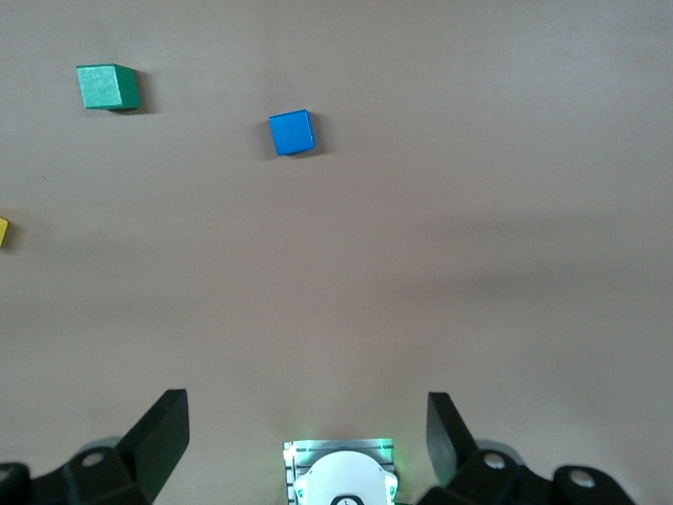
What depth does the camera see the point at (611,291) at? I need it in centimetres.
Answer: Estimated at 64.5 centimetres.
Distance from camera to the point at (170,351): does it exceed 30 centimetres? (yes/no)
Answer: yes
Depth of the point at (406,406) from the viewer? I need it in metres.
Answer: I'd estimate 0.704 metres.
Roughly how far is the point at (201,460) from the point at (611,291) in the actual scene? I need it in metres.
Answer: About 0.759 metres.
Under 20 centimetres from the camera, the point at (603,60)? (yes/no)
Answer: no
